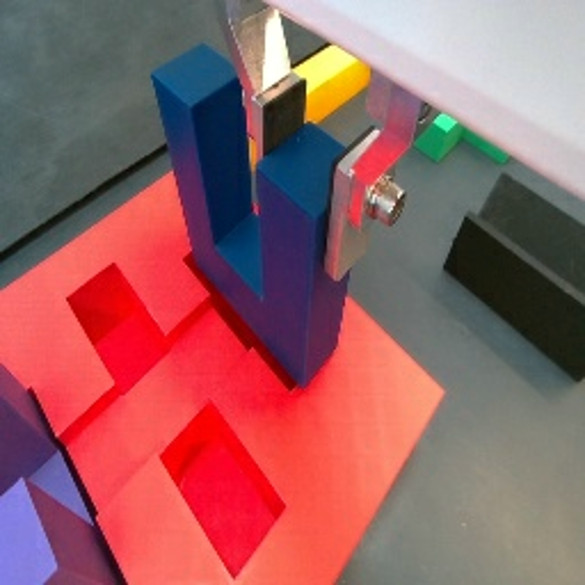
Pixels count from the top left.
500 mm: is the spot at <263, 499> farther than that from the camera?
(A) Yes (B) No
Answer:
B
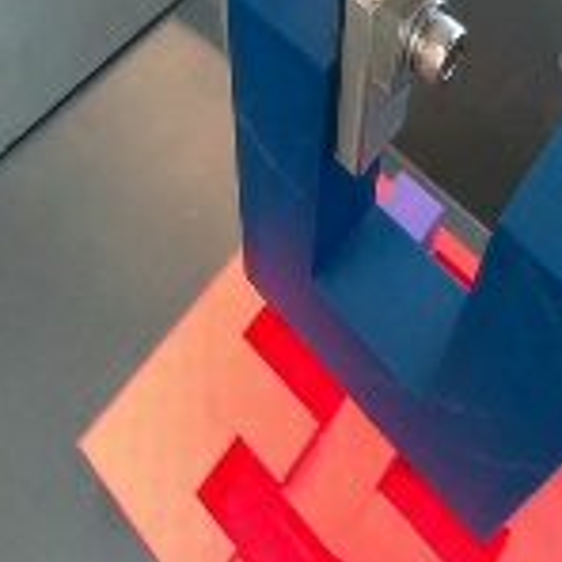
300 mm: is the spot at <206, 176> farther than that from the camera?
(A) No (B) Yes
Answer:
B
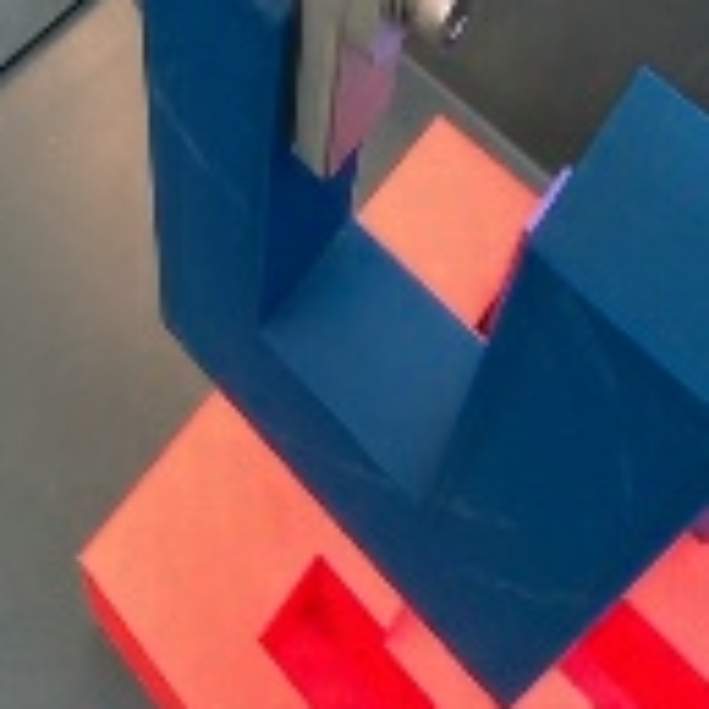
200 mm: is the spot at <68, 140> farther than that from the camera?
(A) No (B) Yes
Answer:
B
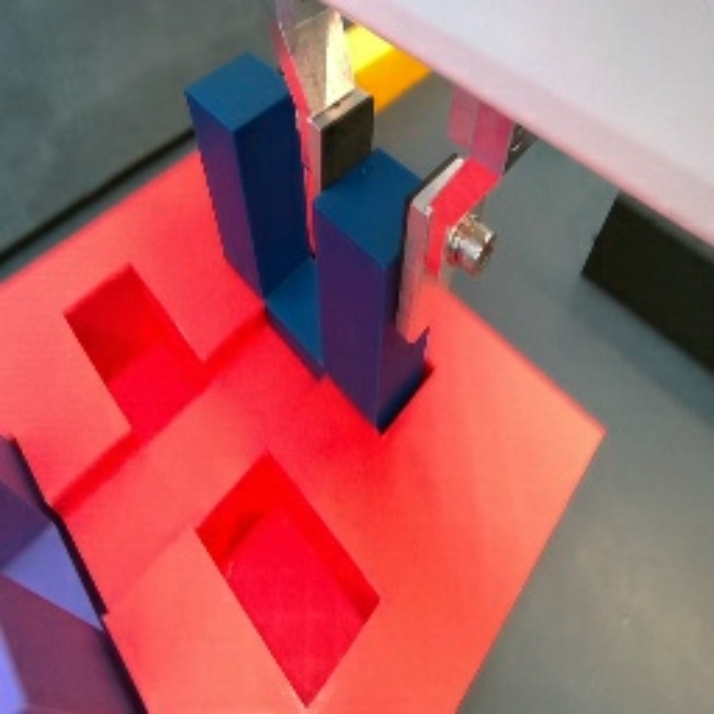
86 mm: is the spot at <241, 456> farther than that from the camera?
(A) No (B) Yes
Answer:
B
